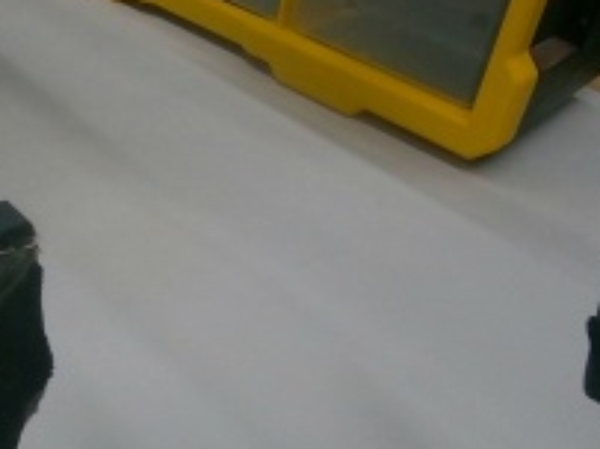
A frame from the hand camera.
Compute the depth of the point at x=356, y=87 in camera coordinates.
around 0.324 meters

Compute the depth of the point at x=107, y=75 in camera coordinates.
around 0.336 meters

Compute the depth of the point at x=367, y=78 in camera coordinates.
around 0.321 meters

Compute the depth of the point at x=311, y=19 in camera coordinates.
around 0.342 meters

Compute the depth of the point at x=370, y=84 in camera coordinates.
around 0.318 meters

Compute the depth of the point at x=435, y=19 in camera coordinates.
around 0.297 meters

